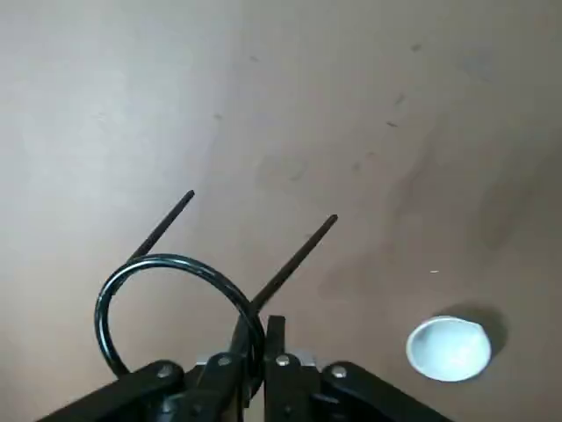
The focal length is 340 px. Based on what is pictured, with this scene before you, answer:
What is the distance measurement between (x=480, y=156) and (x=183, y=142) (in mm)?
247

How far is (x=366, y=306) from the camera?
32.0 cm

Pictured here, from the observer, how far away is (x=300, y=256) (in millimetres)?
263

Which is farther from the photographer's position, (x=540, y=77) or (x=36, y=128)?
(x=36, y=128)

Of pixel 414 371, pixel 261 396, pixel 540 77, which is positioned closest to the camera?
pixel 540 77

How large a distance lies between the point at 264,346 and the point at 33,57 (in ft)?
1.15

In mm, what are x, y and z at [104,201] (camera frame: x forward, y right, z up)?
(348, -182, 11)

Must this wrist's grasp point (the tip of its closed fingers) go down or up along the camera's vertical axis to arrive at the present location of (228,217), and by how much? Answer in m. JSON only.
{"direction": "up", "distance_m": 0.050}

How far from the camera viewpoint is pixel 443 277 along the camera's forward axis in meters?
0.29

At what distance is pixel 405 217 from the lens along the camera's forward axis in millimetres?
284

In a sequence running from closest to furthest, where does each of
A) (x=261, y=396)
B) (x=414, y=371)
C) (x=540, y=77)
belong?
1. (x=540, y=77)
2. (x=414, y=371)
3. (x=261, y=396)

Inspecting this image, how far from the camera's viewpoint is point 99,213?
35.5 cm

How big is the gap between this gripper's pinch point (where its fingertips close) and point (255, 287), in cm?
18.8

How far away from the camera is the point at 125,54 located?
29.3 centimetres

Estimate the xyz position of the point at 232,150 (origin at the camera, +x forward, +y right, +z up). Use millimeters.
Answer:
(299, -44, 54)

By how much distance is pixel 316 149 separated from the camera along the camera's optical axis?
0.926 ft

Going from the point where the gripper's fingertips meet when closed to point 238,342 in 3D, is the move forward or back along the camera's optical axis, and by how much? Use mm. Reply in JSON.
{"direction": "back", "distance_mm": 32}

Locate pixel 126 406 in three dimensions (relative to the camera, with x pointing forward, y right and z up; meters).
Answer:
(0.088, -0.041, -0.051)

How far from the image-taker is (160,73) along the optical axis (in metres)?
0.29

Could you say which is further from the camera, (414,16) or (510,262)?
(510,262)

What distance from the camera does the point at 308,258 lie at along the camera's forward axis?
0.32 meters

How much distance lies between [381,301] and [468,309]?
7.4 cm

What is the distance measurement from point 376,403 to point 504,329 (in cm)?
27.5

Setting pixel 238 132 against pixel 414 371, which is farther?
pixel 414 371

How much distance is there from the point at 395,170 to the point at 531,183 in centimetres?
9.9

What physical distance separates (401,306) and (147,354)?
11.84 inches

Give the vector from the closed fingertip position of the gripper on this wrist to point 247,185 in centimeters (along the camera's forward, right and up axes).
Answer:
(15.1, -2.3, 7.9)
